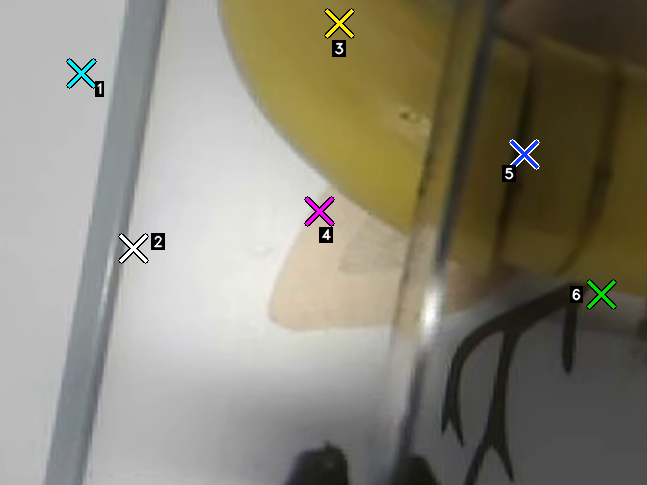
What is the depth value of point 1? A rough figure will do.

0.20 meters

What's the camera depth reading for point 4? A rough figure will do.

0.19 meters

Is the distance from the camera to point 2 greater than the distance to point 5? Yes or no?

yes

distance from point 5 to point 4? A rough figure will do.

0.05 meters

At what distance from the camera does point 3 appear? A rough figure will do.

0.16 meters

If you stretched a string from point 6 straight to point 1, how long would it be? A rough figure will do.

0.11 meters

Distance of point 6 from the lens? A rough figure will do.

0.18 meters

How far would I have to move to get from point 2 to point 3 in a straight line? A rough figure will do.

0.07 meters

